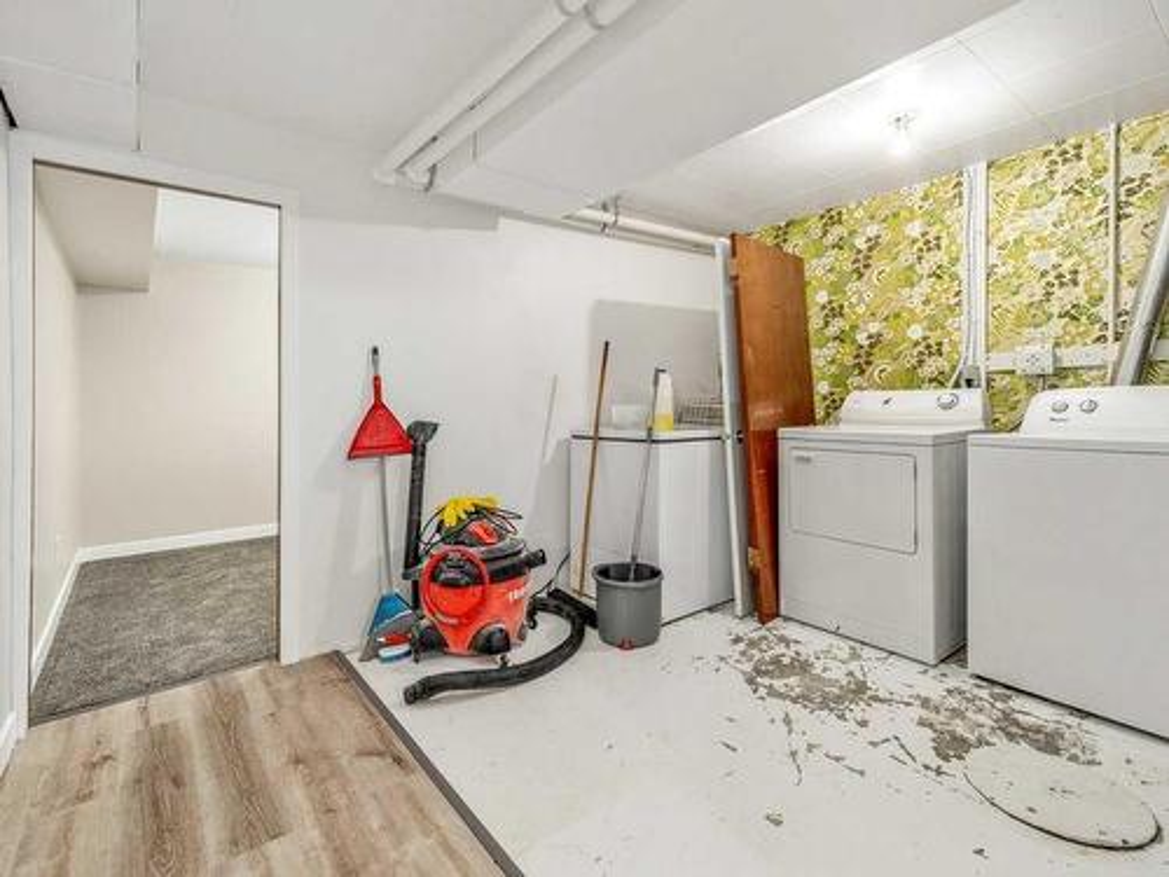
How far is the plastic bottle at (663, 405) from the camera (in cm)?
311.9
